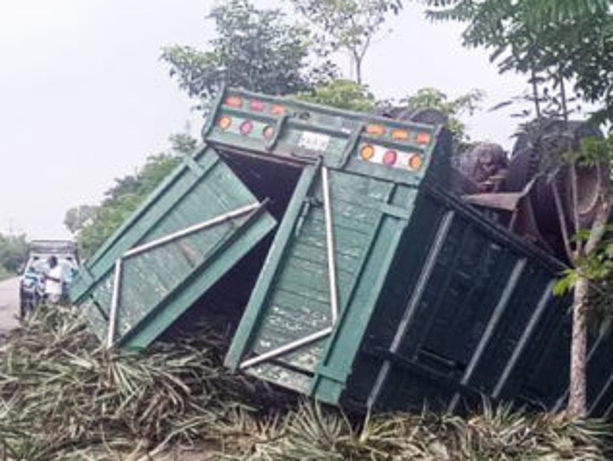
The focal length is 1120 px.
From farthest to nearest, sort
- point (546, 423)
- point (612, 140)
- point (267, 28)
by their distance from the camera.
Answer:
point (267, 28)
point (546, 423)
point (612, 140)

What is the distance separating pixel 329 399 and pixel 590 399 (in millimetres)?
2116

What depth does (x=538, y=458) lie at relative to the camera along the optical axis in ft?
21.1

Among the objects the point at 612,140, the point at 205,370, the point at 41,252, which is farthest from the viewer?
the point at 41,252

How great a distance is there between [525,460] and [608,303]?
7.61 ft

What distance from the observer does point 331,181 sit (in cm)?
777

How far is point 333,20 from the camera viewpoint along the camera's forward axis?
18.7 m

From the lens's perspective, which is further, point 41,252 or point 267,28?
point 41,252

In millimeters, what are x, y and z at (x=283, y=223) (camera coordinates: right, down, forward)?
(-162, -47, 7753)

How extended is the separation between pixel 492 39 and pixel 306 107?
3.99 m

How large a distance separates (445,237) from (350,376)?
1.14 m

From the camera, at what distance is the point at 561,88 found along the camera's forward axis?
439cm

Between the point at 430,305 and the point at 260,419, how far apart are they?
1650mm

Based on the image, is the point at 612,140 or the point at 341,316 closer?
the point at 612,140

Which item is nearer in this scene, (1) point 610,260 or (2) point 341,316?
(1) point 610,260

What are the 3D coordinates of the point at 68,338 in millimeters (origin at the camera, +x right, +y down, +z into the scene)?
(-1998, 902, 9310)

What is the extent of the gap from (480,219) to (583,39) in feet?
13.4

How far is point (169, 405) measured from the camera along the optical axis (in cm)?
812

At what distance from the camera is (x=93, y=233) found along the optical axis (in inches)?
1078

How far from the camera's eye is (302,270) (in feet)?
25.1

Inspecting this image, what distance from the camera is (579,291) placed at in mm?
6373

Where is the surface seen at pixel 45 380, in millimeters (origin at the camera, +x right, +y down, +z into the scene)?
(-2044, 1174, 8678)

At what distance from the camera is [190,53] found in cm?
1991
